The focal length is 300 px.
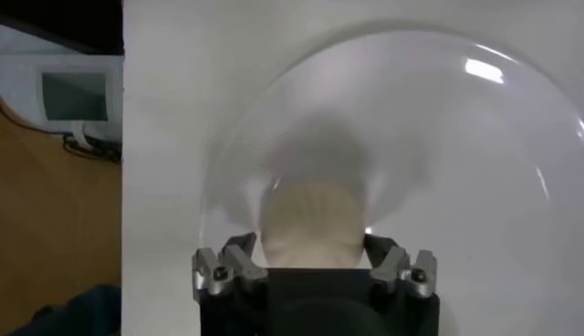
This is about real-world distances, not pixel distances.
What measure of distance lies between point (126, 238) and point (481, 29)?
13.68 inches

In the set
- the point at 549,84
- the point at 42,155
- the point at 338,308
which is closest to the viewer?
the point at 338,308

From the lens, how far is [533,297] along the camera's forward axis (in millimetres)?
245

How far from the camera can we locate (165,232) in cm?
25.2

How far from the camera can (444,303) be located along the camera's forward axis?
246 mm

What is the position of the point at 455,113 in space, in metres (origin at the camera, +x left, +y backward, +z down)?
(-0.130, -0.241, -0.045)

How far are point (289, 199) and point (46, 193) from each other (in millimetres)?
1138

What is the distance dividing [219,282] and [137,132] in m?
0.17

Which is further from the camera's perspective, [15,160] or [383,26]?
[15,160]

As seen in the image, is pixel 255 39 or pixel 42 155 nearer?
pixel 255 39

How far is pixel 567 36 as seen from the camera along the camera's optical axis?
0.806 feet

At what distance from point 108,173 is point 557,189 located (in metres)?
1.13

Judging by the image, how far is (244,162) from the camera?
0.23 metres

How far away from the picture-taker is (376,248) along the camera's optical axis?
0.682ft

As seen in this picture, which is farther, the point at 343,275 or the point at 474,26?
the point at 474,26

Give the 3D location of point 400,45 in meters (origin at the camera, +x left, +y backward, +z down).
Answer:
(-0.081, -0.231, -0.096)

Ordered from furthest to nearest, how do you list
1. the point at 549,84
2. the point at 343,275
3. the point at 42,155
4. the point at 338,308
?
1. the point at 42,155
2. the point at 549,84
3. the point at 343,275
4. the point at 338,308

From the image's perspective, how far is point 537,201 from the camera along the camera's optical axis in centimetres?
24.4

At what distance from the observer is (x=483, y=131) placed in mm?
242

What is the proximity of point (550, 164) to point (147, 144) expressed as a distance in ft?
1.10

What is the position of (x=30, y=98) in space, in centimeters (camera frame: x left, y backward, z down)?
(68.2, -76.3, -18.3)

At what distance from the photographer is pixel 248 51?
0.827 feet

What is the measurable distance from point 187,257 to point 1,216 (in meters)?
1.19
